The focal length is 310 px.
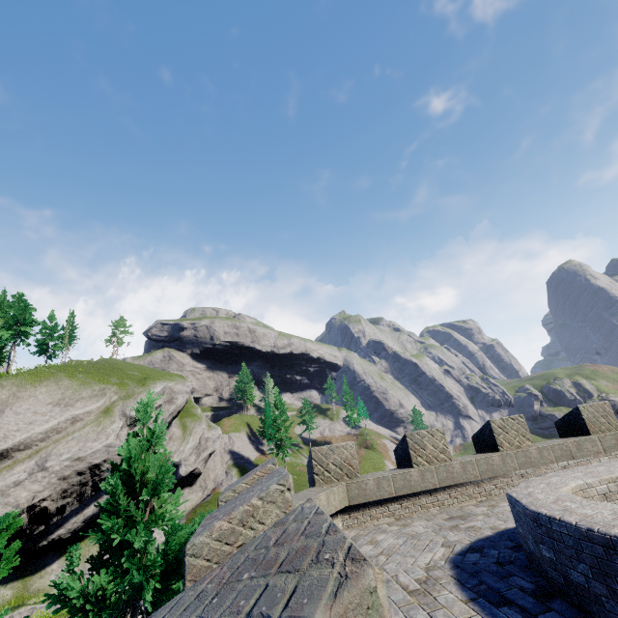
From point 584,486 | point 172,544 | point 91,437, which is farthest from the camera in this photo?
point 91,437

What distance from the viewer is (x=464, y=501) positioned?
881 centimetres

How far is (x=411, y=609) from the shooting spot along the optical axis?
4.29 metres

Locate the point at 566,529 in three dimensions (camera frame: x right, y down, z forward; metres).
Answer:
(3.20, 2.74, 3.84)

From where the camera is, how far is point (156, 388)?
39875 millimetres

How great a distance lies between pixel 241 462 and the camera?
56844 mm

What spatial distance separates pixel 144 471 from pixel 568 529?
27.9ft

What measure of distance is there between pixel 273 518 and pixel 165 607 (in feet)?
6.18

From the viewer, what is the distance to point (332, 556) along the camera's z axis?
4.00ft

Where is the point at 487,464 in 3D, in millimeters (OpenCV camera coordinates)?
(5320, 4657, 9227)

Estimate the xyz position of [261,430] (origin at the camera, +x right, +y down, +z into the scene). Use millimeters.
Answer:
(-11041, 27992, 71375)

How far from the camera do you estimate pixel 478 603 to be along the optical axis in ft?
13.9

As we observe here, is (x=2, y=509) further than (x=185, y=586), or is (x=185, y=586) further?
(x=2, y=509)

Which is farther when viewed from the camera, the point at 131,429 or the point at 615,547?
the point at 131,429

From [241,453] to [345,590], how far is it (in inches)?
2566

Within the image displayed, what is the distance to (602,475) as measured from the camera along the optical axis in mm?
5574

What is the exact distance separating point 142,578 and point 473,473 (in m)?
8.61

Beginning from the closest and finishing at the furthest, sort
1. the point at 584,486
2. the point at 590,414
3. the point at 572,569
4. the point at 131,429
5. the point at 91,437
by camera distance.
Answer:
the point at 572,569 < the point at 584,486 < the point at 590,414 < the point at 91,437 < the point at 131,429

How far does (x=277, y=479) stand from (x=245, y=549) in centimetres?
198

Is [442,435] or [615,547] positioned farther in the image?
[442,435]

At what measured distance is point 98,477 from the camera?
30672 mm

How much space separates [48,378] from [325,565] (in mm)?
45129

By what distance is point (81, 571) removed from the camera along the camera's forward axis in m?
5.91
